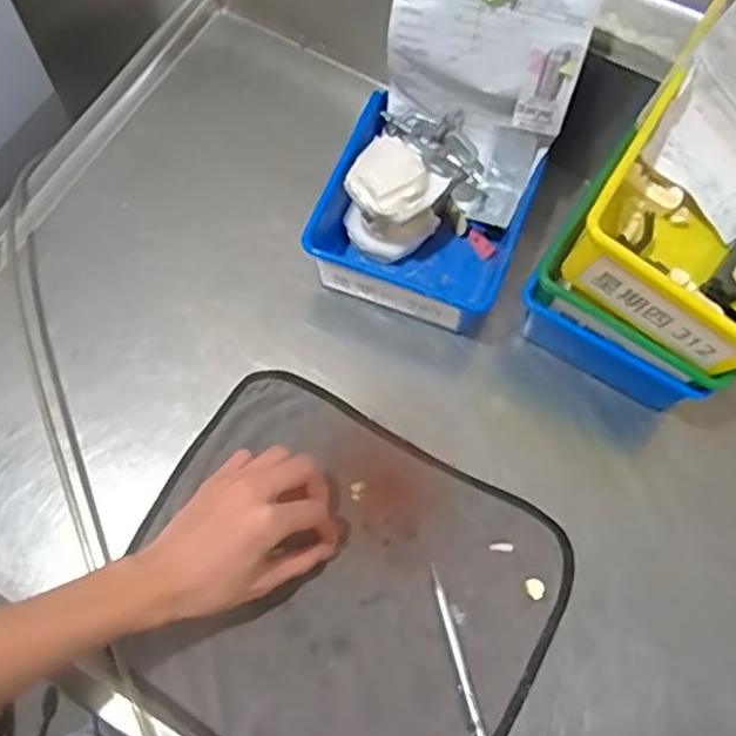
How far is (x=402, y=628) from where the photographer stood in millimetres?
516

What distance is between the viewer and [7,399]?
57.6 cm

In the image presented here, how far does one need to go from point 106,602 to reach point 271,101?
49.6 cm

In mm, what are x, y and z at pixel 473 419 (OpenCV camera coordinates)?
(85, 43, 592)

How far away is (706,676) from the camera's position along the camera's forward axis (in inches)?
20.05

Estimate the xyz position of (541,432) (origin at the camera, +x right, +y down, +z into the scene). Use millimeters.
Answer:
(139, 53, 591)

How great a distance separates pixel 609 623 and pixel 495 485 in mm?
130

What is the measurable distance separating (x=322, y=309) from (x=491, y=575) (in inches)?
10.28

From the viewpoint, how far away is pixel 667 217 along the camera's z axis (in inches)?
22.12

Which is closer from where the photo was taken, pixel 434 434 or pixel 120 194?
pixel 434 434

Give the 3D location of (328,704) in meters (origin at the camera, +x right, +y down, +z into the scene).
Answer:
(-0.028, 0.239, 0.494)

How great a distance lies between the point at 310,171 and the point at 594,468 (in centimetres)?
36.5

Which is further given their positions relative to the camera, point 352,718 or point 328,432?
point 328,432

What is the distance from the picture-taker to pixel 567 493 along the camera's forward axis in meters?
0.57

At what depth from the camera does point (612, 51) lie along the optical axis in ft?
2.00

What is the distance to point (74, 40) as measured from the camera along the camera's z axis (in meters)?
0.99

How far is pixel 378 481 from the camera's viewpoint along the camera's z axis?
0.56 m

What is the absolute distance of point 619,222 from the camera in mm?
556

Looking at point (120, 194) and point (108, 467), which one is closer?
point (108, 467)

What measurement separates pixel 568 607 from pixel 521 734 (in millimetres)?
97

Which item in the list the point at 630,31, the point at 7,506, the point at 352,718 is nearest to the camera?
the point at 352,718

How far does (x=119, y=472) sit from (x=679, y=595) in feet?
1.43

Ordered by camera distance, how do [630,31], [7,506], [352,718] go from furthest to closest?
[630,31] > [7,506] > [352,718]
